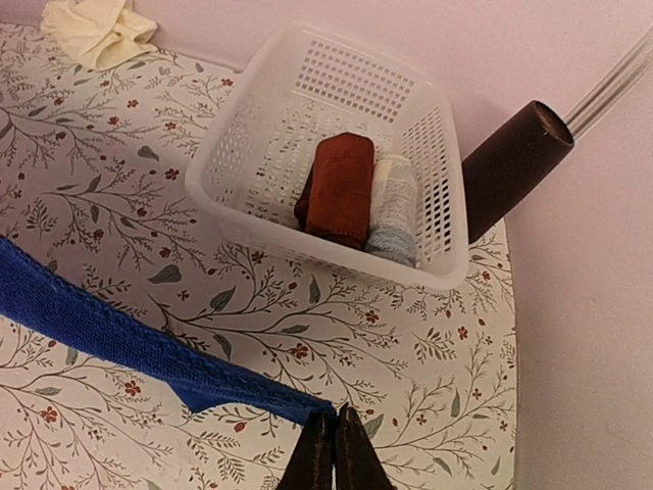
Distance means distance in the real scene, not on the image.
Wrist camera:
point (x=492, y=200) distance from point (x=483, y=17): 0.26 metres.
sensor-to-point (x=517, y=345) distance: 0.45 metres.
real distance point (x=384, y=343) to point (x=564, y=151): 0.29 metres.
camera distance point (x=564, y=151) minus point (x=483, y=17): -0.07 metres.
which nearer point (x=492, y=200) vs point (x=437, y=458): Point (x=437, y=458).
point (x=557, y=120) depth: 0.32 metres.
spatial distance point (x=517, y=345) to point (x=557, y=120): 0.32 metres.
